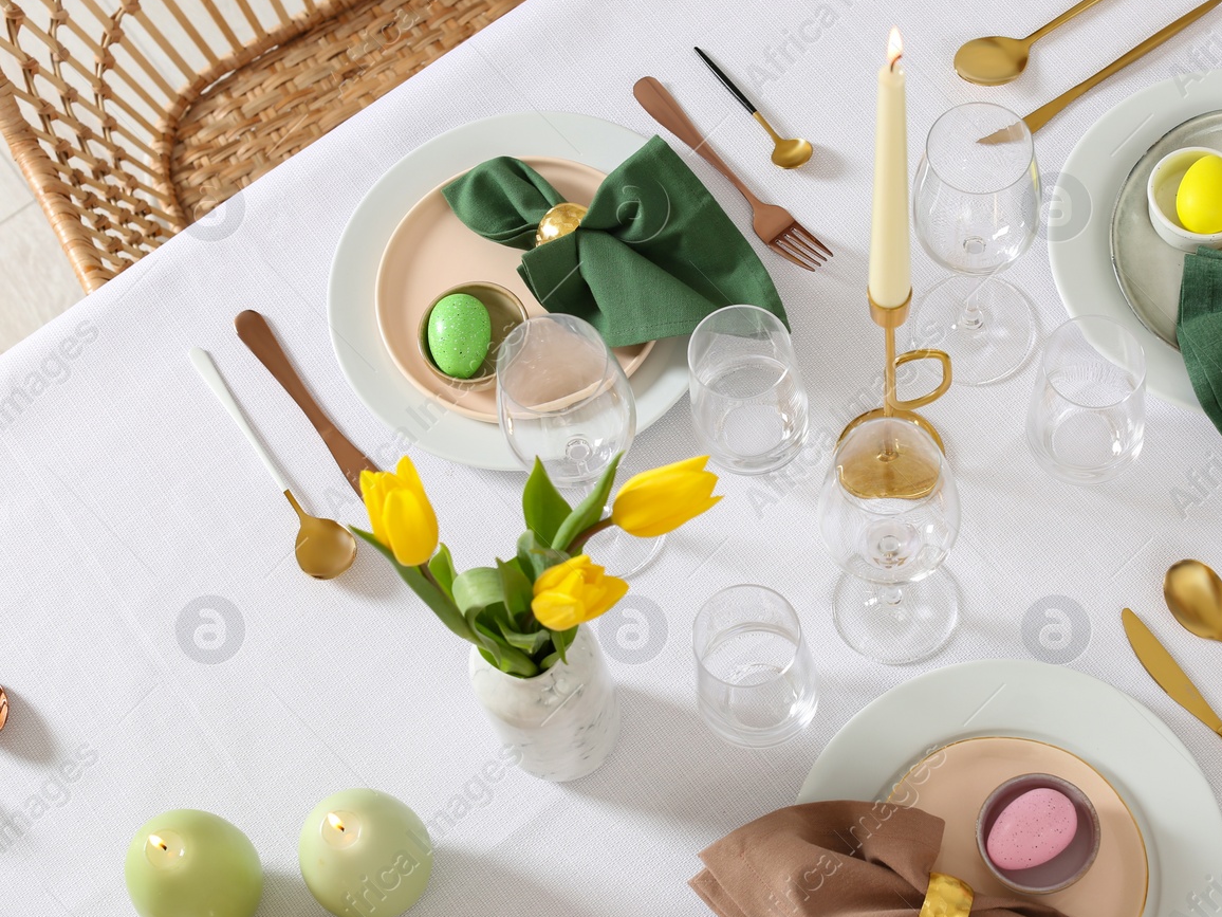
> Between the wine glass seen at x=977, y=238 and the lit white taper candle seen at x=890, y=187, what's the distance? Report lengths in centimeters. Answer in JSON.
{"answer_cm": 21.6}
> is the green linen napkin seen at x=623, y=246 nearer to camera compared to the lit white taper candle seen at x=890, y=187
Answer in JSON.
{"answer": false}
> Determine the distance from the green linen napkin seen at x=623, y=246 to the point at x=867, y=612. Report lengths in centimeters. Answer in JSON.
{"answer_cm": 29.4}
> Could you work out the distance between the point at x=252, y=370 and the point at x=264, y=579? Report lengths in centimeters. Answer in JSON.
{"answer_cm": 15.2}
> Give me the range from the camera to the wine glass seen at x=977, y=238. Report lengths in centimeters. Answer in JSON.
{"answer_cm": 106.8}
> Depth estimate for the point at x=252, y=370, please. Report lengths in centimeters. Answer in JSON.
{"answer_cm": 117.7}
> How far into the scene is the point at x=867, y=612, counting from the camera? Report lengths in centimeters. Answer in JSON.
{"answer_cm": 110.7}
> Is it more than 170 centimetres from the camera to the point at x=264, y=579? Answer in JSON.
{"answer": false}
